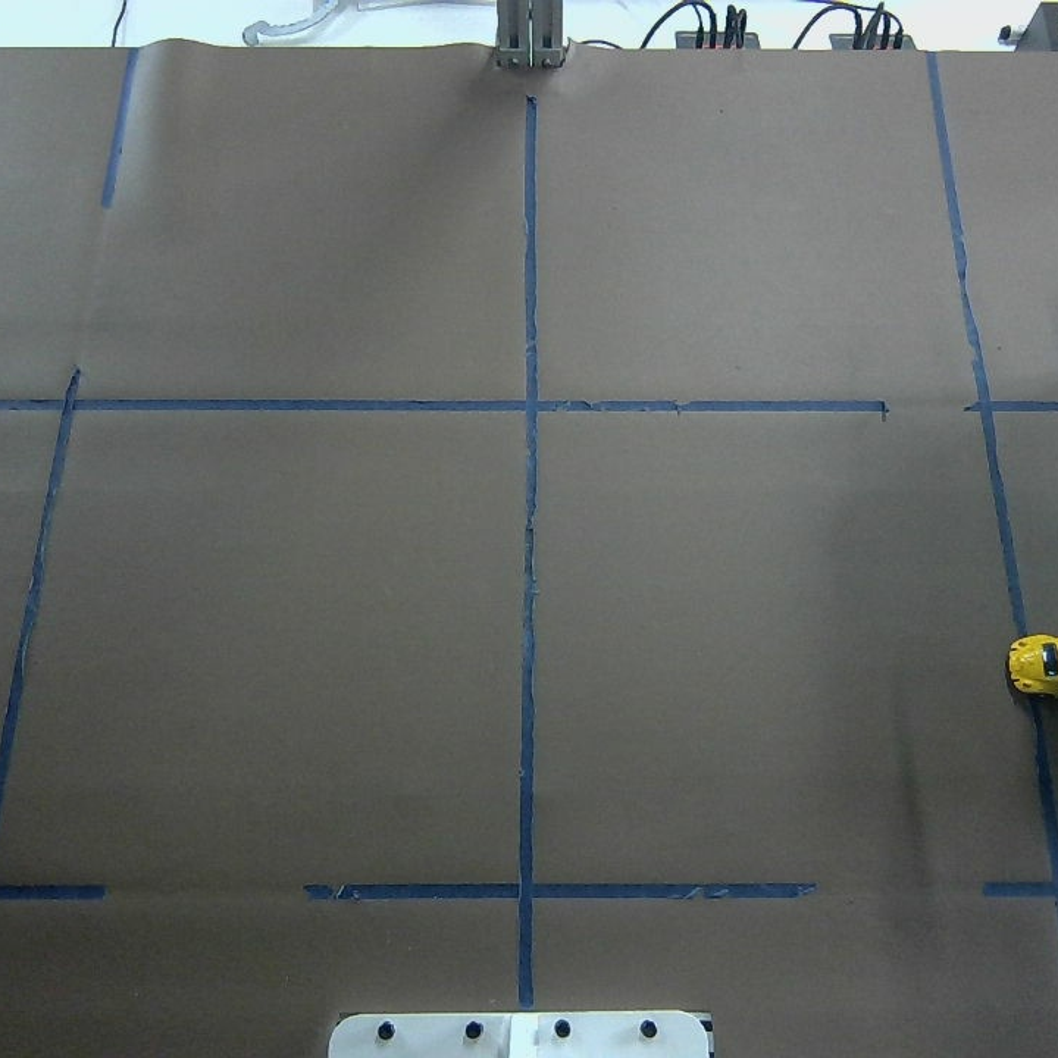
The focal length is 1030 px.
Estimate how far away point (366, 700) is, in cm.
80.7
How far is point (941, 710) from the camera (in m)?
0.806
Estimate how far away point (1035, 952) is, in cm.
74.2
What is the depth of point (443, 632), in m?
0.826
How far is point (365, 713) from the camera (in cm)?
80.3
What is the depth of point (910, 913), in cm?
75.5
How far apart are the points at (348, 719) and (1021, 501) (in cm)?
58.4
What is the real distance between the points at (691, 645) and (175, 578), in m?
0.423
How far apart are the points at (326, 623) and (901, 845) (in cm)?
47.5
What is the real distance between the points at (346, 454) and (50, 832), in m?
0.368
